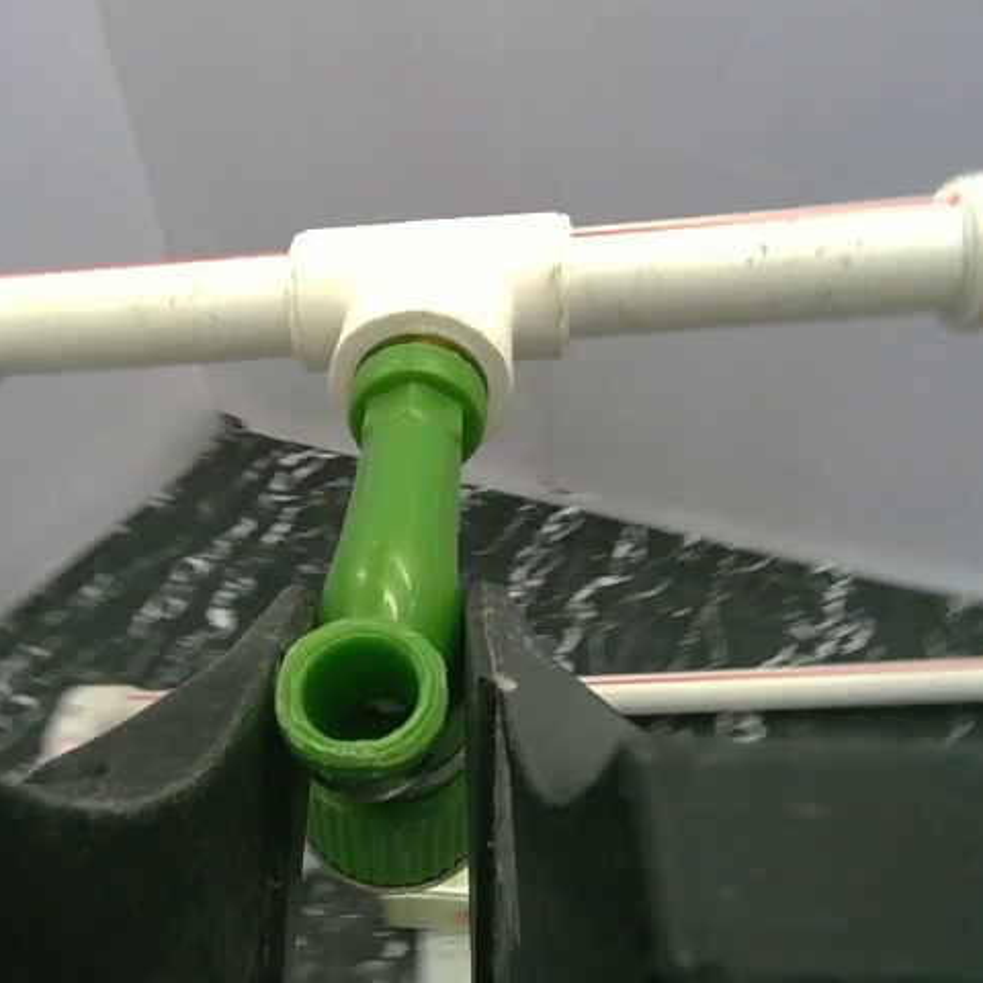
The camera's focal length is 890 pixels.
**Question:** Give me the width of the white pipe at (816, 265), please.
a: 4.7 cm
b: 2.3 cm
c: 1.1 cm
**Answer:** b

**Question:** What's the physical length of the white pipe at (816, 265)?
a: 12.6 cm
b: 8.3 cm
c: 19.2 cm
d: 5.4 cm
**Answer:** b

**Question:** So how far away from us is the white pipe at (816, 265) in this picture?
a: 31.6 cm
b: 11.5 cm
c: 19.0 cm
d: 52.5 cm
**Answer:** c

**Question:** What's the camera depth reading for the bright green plastic faucet?
a: 2.7 cm
b: 7.3 cm
c: 4.5 cm
d: 11.9 cm
**Answer:** d

